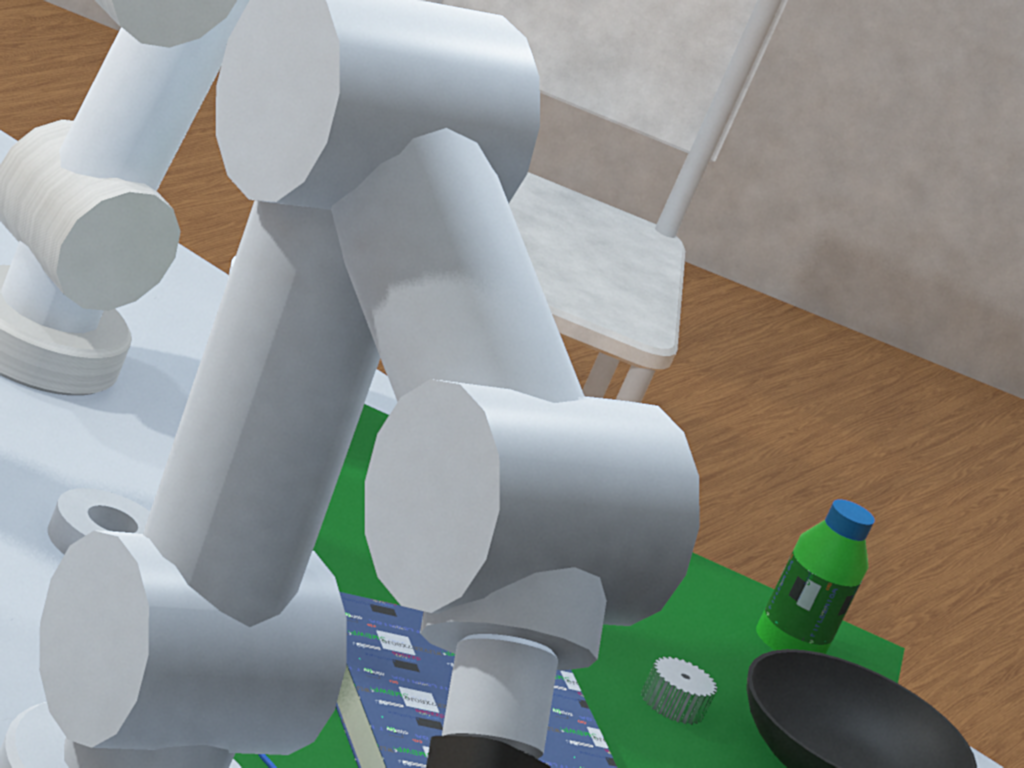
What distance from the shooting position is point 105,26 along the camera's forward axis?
5877 mm

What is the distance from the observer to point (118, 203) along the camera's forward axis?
233.6cm

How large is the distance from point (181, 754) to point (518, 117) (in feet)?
1.22

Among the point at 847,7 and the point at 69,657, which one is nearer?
the point at 69,657

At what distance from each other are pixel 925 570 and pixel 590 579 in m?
3.53

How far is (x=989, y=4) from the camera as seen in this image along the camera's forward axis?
576.7 cm

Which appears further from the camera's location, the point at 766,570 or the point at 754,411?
the point at 754,411

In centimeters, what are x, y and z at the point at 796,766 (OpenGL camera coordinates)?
(17.4, -23.4, -227.7)

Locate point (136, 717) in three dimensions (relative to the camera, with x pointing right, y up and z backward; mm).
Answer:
(-187, -166, -1847)

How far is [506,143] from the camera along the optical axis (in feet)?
5.92

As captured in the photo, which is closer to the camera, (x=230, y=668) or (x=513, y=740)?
(x=513, y=740)

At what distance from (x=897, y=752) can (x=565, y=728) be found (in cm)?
28.1

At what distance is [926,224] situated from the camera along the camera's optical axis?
232.62 inches

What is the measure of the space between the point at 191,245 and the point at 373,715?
3151 mm

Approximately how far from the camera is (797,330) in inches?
231.48

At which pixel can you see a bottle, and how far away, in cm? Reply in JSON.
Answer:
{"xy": [818, 581], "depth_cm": 244.3}

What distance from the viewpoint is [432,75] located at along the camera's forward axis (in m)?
1.78

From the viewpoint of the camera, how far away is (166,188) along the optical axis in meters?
5.38
